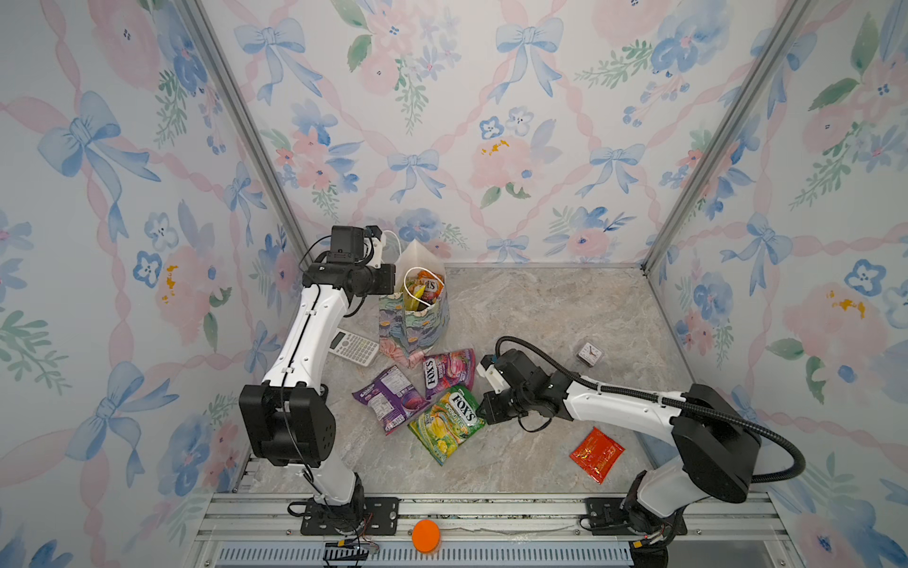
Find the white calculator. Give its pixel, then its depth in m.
(361, 350), 1.001 m
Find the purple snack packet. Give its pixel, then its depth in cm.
(392, 397), 89.1 cm
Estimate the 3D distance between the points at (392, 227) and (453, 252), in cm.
22.5
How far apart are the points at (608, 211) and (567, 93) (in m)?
0.393
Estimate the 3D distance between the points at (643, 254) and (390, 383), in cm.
96.4
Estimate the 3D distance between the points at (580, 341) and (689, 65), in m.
0.714
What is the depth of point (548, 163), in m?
0.986
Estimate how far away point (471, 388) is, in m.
0.938
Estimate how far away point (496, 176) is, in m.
1.017
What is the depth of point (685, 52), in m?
0.781
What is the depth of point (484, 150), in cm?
95.7
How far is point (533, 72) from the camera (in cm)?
82.0
